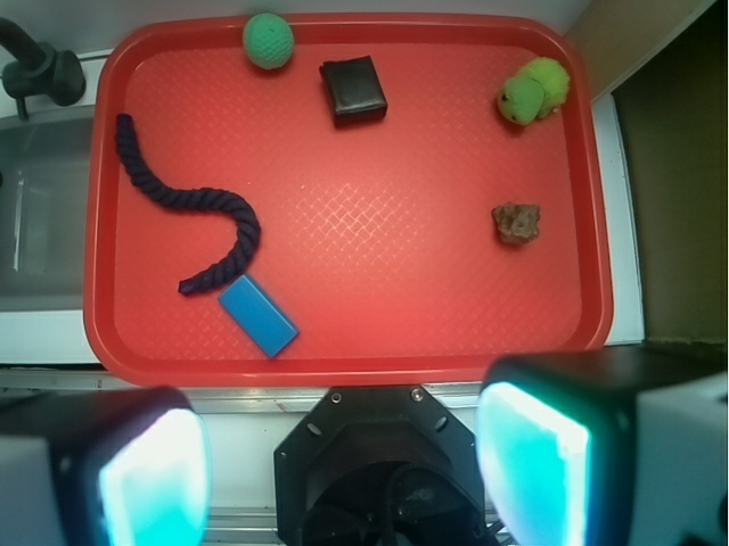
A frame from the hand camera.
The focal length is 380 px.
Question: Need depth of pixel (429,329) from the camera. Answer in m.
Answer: Approx. 0.298 meters.

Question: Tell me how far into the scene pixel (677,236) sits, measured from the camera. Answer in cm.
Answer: Approx. 27.5 centimeters.

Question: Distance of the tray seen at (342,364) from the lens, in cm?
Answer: Approx. 28.8 centimeters.

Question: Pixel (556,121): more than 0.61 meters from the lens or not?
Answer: No.

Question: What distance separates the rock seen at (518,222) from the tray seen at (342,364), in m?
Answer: Approx. 0.173 meters.

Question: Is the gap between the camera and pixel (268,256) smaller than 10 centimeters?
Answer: No.

